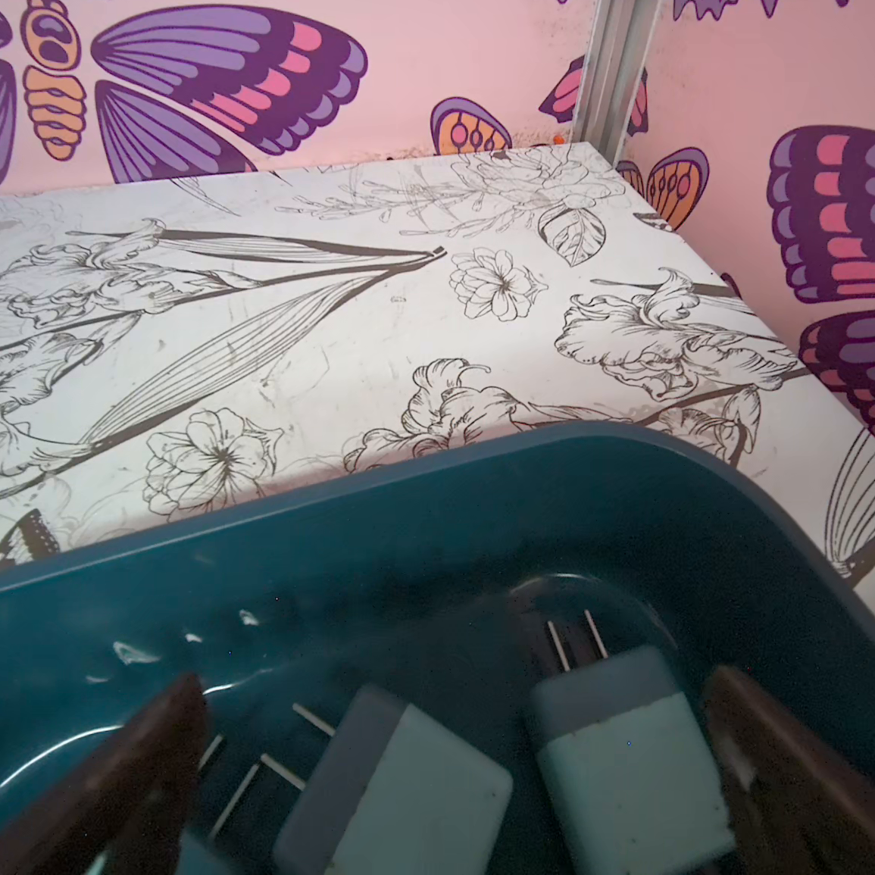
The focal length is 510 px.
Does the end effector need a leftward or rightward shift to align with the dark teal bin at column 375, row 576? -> Left
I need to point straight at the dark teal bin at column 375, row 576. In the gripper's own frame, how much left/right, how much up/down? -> Left: 2.7cm, down: 2.7cm
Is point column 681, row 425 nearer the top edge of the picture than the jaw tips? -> Yes
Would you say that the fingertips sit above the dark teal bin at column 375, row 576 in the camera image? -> No
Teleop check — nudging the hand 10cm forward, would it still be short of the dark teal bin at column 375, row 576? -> No
